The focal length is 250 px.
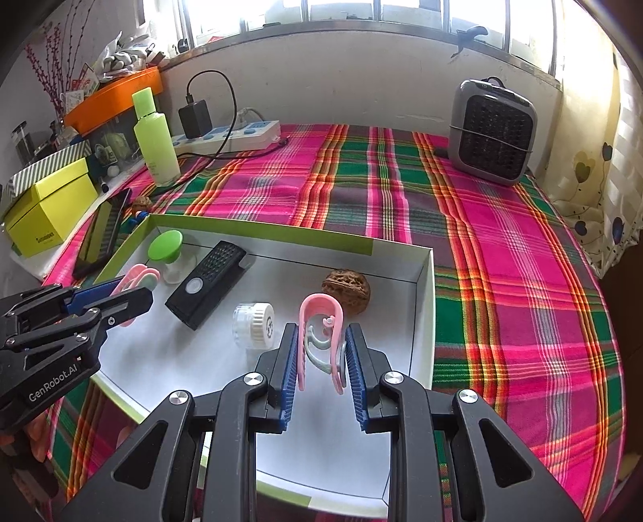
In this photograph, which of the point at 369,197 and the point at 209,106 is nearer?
the point at 369,197

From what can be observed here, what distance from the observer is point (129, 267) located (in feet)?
0.579

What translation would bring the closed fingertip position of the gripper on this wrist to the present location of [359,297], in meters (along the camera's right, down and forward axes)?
(0.022, -0.021, 0.013)

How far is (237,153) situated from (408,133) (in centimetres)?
29.1

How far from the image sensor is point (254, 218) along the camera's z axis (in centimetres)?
22.6

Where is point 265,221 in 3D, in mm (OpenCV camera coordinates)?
(-49, -45, 222)

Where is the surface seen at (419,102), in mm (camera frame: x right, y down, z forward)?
(204, -342, 389)

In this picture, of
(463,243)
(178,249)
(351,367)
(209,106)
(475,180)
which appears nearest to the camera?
(351,367)

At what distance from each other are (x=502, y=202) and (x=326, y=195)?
21.8 centimetres

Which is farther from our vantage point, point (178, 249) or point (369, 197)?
point (369, 197)

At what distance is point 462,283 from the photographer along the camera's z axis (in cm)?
16.5

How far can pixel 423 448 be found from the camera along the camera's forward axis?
47 mm

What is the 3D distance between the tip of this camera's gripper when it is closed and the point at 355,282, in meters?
0.038

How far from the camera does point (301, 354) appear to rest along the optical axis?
0.108 metres

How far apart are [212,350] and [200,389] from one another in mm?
27

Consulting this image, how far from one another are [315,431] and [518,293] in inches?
7.20

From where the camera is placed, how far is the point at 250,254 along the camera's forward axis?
0.192 m

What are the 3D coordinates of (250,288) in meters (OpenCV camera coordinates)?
(-0.049, 0.013, 0.173)

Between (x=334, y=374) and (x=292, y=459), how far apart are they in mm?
55

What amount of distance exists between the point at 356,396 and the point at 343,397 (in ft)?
0.162

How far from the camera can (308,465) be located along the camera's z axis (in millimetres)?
99

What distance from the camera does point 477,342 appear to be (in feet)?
0.443

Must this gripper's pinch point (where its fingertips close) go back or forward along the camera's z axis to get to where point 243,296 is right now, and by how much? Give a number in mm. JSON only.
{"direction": "forward", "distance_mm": 40}

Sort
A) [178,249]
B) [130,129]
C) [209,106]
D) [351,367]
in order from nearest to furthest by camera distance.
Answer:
[351,367] → [178,249] → [130,129] → [209,106]

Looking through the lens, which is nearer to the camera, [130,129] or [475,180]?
[475,180]

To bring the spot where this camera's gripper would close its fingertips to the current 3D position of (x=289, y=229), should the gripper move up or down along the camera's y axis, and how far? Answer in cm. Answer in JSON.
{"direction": "up", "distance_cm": 6.3}

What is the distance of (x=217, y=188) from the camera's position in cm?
26.9
